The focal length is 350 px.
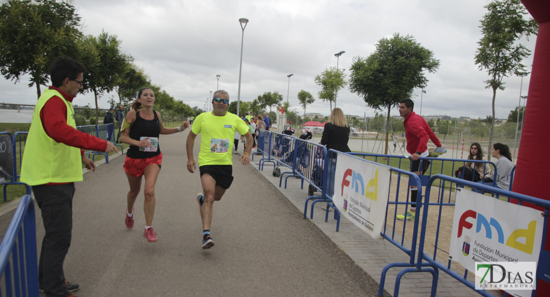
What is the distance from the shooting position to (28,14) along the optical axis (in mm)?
11828

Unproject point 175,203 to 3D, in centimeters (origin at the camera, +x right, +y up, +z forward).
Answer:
(-183, -101, 636)

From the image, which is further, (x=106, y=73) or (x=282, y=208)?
(x=106, y=73)

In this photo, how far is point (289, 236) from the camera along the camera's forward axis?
486cm

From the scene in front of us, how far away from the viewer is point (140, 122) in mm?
4465

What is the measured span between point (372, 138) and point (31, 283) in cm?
4769

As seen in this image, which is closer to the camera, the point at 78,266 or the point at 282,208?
the point at 78,266

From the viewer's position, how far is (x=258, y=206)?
646cm

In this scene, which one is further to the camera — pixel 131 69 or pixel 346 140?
pixel 131 69

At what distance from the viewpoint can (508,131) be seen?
19.1 meters

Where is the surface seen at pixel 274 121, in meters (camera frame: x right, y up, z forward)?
(-0.05, 5.72, 71.88)

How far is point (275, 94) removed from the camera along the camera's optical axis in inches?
2667

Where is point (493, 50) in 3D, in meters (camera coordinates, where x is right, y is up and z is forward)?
(7.46, 3.35, 11.77)

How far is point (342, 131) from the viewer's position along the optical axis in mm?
6270

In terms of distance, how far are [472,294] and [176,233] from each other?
3564 mm

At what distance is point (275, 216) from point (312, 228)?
84cm

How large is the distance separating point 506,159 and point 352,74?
11.8m

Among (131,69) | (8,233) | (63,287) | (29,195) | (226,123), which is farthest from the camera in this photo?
(131,69)

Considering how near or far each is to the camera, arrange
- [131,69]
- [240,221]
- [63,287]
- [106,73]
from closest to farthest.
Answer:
[63,287], [240,221], [106,73], [131,69]

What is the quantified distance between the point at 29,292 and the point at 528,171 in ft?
13.6

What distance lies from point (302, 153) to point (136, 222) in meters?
3.81

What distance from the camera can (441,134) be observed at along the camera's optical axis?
37438 millimetres

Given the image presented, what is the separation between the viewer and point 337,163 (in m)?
5.15
